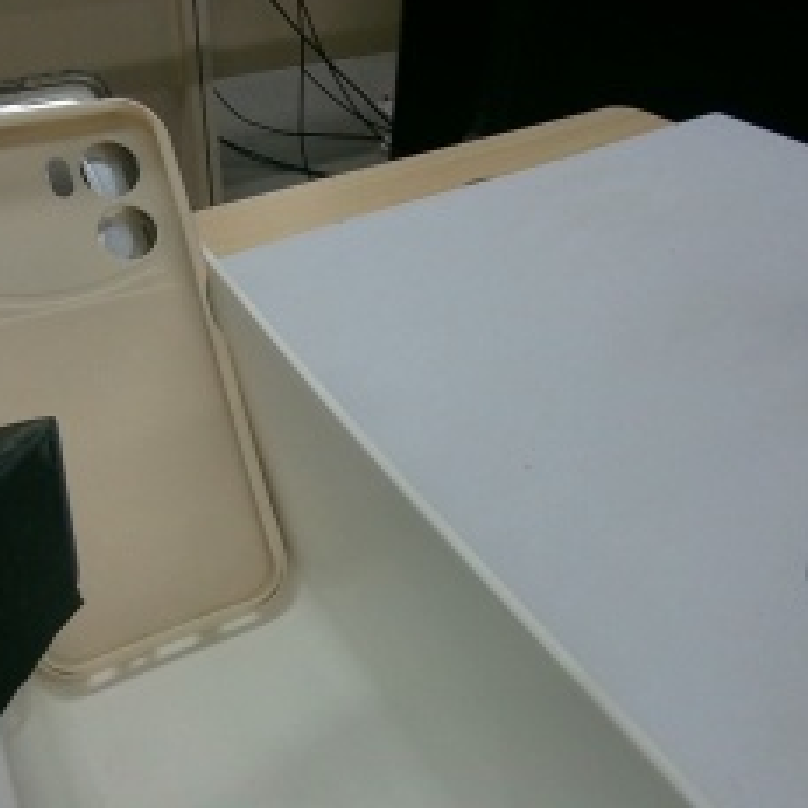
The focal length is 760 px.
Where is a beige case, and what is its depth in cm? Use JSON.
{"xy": [68, 327], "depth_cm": 23.8}
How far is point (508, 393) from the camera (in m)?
0.35
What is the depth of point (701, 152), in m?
0.59
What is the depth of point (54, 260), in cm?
23.8
